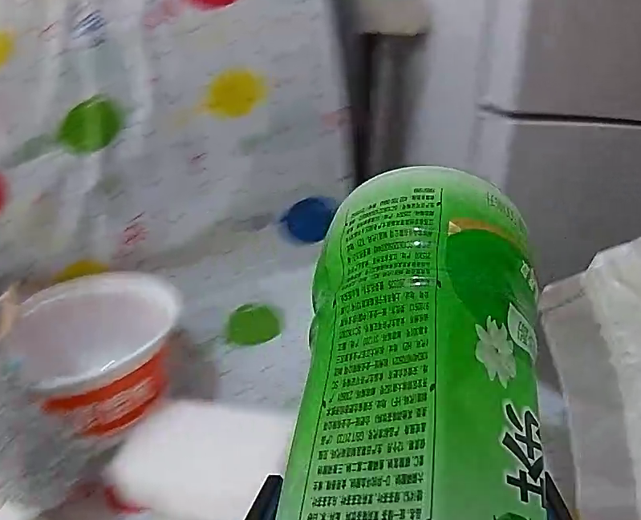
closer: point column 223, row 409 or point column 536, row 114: point column 223, row 409
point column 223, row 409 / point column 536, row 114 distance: 0.46 m
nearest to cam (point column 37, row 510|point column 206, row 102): point column 37, row 510
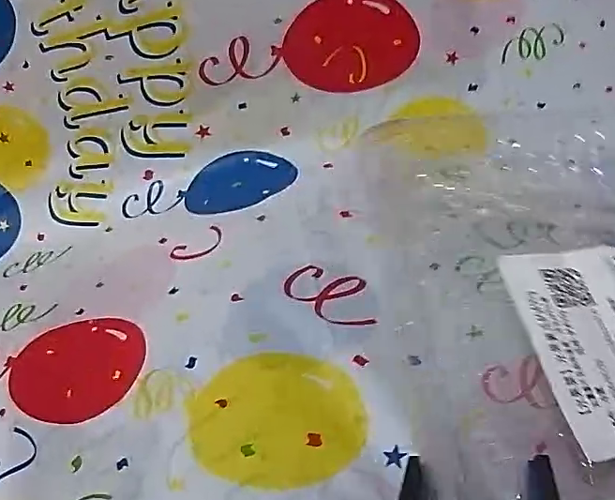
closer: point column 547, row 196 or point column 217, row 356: point column 217, row 356
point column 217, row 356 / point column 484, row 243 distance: 0.09 m
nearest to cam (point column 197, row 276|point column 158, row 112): point column 197, row 276
